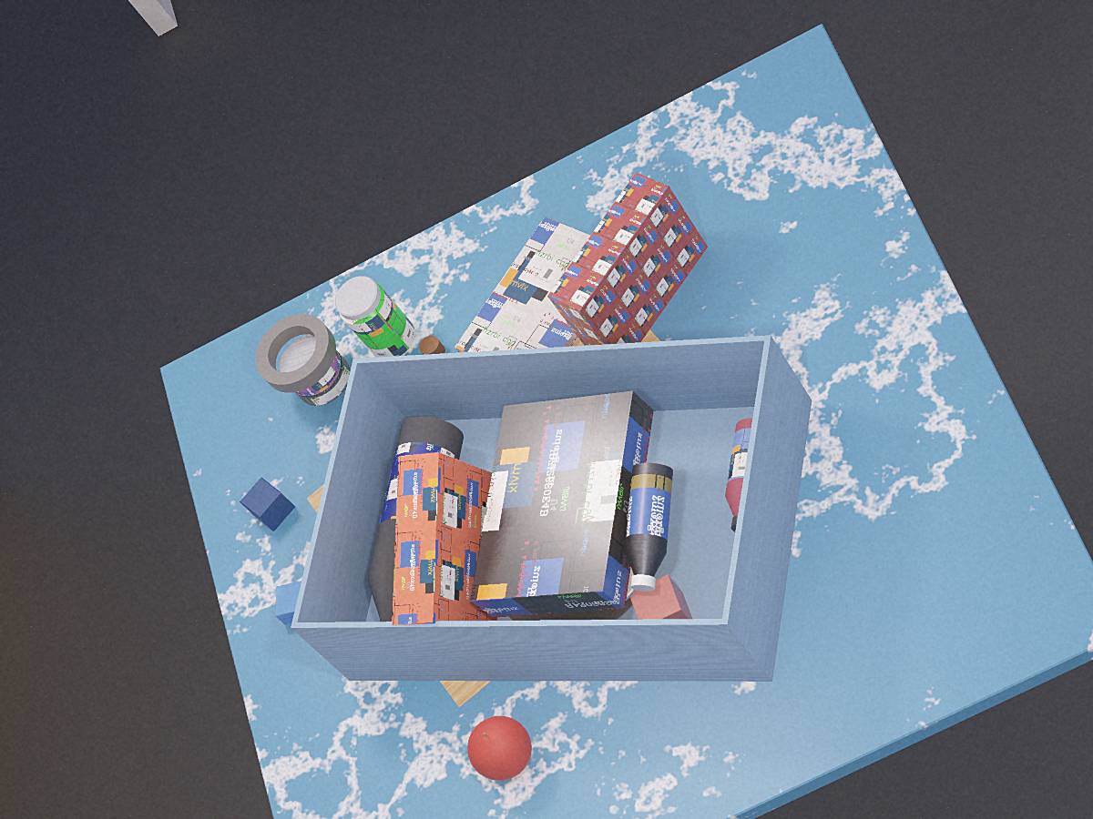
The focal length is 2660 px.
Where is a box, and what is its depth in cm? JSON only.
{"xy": [437, 539], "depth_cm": 336.3}
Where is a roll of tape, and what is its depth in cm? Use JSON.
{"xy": [310, 368], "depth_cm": 372.9}
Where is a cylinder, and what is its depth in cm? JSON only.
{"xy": [431, 346], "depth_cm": 375.7}
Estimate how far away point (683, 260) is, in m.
3.647
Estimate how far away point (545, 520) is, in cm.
338.0
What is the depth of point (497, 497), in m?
3.437
